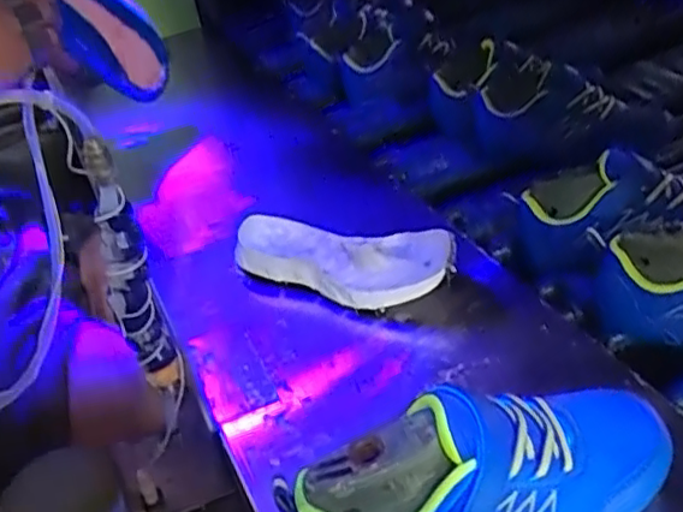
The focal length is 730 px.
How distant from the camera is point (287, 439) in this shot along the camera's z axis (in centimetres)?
47.2

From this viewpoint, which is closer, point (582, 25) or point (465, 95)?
point (465, 95)

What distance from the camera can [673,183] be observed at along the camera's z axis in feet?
1.802

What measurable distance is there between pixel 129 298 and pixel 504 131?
0.412 meters

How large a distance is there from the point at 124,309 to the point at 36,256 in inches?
13.27

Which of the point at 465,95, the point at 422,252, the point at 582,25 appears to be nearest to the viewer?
the point at 422,252

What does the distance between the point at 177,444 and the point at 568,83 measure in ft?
1.606

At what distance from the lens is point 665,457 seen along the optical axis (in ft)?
1.167

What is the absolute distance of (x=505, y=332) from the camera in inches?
19.40

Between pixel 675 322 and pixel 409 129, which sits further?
pixel 409 129

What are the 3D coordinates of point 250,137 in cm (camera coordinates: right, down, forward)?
(-9.9, -12.9, 79.2)

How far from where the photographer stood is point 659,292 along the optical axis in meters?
0.481

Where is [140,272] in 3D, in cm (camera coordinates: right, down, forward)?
(-12.0, 1.0, 43.2)

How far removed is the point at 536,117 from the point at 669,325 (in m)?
0.283

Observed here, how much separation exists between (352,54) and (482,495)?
2.090 feet

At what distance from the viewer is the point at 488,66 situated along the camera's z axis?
77.7cm

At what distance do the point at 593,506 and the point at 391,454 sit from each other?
10.6 centimetres

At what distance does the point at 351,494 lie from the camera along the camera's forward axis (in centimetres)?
32.4

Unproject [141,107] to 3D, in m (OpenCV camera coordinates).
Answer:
(-0.217, -0.161, 0.788)

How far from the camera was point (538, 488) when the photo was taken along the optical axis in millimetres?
340

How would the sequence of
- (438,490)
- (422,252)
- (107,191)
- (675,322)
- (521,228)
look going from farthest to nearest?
(521,228) > (422,252) > (675,322) > (107,191) > (438,490)

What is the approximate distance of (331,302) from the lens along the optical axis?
1.789 ft

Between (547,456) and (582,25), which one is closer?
(547,456)
